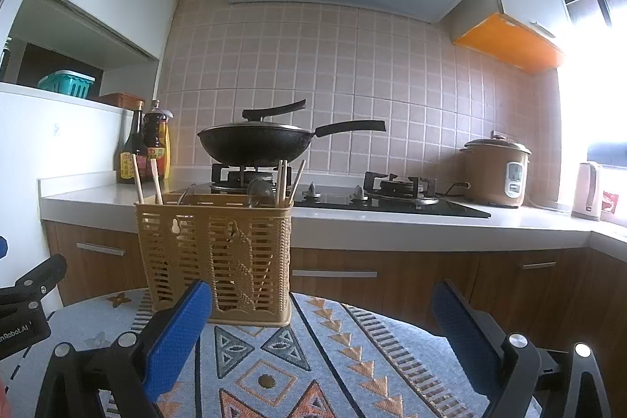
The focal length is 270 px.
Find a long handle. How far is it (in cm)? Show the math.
Pixel: (358, 124)
Edges: (315, 130), (385, 124)
Apparent span = √((385 − 315)² + (130 − 124)²) = 70 px
Real span ≈ 16.9 cm
Depth = focal length × real span / apparent span = 270 × 16.9 / 70 = 65.2 cm
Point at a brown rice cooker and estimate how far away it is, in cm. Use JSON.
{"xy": [495, 162], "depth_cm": 80.5}
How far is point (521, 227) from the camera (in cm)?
46.1
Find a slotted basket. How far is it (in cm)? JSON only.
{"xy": [216, 239], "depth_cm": 26.8}
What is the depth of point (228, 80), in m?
0.91
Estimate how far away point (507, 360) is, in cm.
5.7
